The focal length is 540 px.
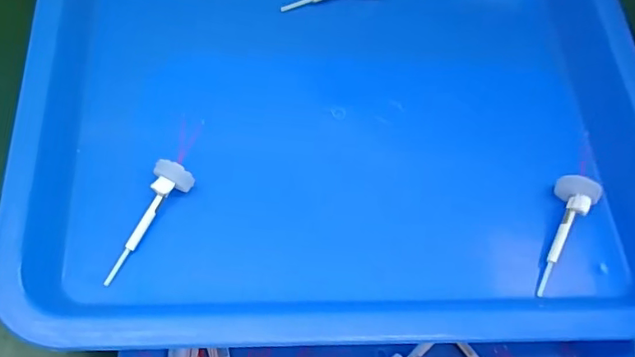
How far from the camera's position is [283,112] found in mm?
331

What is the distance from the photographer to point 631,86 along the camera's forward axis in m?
0.309

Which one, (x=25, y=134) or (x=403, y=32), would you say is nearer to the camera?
(x=25, y=134)

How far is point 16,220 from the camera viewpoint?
227 mm

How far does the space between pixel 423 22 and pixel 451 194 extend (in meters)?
0.112

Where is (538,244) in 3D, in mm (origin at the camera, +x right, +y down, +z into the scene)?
(114, 35, 294)

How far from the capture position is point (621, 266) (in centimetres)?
29.4

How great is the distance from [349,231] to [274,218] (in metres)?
0.044

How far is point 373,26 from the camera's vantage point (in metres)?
0.348

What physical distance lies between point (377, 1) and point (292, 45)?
0.063 m

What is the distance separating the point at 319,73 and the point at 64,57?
0.150 m

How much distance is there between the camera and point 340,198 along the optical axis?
32.2cm

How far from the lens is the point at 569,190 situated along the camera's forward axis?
296 millimetres

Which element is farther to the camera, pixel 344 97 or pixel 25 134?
pixel 344 97

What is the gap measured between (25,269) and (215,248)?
0.324 ft

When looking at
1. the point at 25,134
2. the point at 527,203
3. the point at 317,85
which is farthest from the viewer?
the point at 317,85

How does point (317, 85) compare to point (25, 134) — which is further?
point (317, 85)

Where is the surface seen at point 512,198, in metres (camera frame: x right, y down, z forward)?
(0.107, 0.011, 0.311)

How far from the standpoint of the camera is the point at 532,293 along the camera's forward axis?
0.921 ft

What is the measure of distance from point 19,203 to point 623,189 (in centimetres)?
30.4

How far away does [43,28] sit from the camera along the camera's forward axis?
271 millimetres

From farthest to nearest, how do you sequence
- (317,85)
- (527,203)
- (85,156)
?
1. (317,85)
2. (527,203)
3. (85,156)

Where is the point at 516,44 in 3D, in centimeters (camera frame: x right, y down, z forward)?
(11.8, -8.0, 34.1)
